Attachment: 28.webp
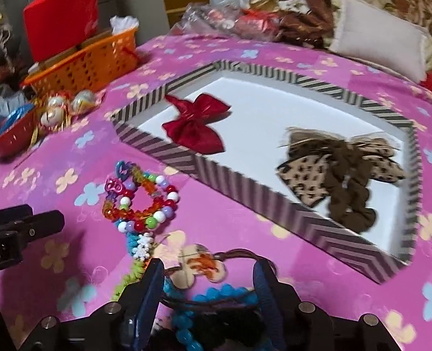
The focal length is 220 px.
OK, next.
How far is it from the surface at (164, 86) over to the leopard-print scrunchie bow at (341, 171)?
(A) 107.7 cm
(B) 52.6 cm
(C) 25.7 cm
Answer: (C) 25.7 cm
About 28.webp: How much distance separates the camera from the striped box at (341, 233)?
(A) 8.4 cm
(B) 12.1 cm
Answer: (B) 12.1 cm
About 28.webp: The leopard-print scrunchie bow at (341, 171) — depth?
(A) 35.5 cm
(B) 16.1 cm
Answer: (B) 16.1 cm
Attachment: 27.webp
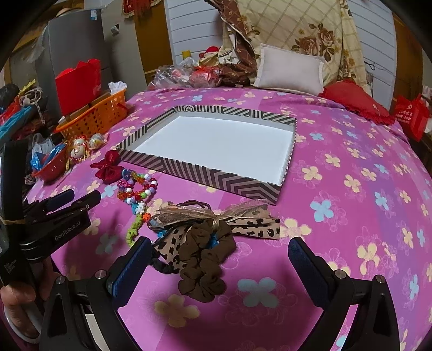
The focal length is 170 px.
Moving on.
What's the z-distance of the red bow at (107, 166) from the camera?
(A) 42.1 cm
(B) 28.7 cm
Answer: (B) 28.7 cm
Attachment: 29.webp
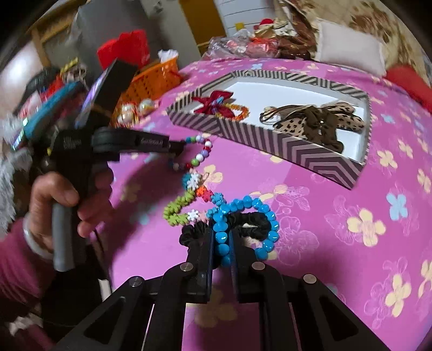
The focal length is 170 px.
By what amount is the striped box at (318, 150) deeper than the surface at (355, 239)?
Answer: 2.6 cm.
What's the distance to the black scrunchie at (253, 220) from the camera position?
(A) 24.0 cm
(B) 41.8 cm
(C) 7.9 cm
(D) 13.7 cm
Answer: (D) 13.7 cm
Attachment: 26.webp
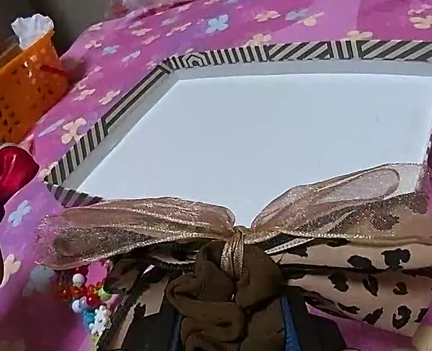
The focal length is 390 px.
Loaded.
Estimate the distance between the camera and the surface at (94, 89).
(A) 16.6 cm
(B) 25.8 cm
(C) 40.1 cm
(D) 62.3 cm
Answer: (D) 62.3 cm
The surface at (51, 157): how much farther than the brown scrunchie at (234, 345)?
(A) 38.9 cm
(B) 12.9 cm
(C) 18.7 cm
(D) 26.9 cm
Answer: (A) 38.9 cm
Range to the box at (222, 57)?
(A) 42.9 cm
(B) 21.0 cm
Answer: (A) 42.9 cm
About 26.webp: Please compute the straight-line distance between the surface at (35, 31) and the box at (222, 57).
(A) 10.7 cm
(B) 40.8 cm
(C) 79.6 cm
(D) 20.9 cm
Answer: (B) 40.8 cm
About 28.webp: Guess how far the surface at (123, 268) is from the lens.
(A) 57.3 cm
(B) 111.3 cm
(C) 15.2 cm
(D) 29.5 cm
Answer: (C) 15.2 cm
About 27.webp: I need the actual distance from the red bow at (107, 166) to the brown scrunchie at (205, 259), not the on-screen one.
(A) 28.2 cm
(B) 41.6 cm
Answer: (A) 28.2 cm
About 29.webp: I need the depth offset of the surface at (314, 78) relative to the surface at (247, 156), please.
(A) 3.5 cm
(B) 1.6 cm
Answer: (A) 3.5 cm
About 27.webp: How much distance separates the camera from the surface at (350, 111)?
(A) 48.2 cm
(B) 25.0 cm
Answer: (A) 48.2 cm
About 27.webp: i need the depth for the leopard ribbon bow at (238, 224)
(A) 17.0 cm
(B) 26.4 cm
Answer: (A) 17.0 cm
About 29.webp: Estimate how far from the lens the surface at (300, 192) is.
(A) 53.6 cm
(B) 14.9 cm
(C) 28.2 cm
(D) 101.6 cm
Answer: (B) 14.9 cm
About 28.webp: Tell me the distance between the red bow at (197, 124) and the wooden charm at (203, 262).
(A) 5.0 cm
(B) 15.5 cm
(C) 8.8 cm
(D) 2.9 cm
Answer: (B) 15.5 cm
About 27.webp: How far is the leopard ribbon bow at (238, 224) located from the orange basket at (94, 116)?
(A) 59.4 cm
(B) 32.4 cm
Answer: (A) 59.4 cm
